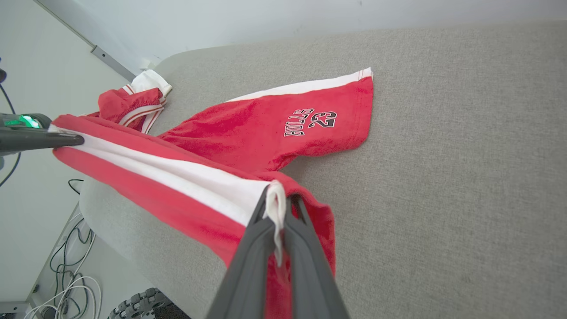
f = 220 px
sensor-to-spot at (240, 147) distance (inches): 12
the garment near (185, 177) depth (from camera) (inches): 7
the spot at (440, 83)/the spot at (522, 167) farther from lens: spot at (440, 83)
the spot at (357, 116) camera depth (inches): 10
